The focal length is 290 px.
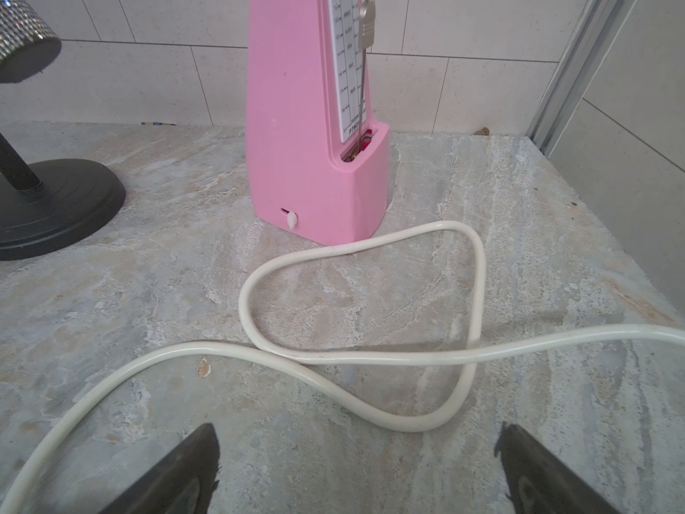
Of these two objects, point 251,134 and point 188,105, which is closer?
point 251,134

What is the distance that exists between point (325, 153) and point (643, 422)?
0.248 meters

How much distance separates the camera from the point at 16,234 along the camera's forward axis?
23.6 cm

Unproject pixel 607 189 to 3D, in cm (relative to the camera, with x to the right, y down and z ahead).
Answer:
(30.5, -7.1, 31.9)

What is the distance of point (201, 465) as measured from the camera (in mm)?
83

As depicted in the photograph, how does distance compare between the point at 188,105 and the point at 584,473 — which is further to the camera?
the point at 188,105

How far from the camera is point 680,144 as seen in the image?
0.830 feet

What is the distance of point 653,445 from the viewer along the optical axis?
147 millimetres

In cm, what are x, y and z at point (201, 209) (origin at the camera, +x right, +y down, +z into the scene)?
(-13.2, -4.1, 28.1)

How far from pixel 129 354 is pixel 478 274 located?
24.8 centimetres

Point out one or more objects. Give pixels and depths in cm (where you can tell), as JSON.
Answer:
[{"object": "metronome", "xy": [315, 133], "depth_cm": 19.4}, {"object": "white cable", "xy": [358, 355]}]

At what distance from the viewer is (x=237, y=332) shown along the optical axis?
19.7 cm

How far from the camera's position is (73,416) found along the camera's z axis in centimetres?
15.9

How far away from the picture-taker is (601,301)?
21.1cm

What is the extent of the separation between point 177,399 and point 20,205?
0.721 feet

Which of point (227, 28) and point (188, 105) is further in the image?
point (188, 105)

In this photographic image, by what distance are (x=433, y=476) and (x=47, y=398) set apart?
0.219 metres

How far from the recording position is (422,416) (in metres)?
0.155
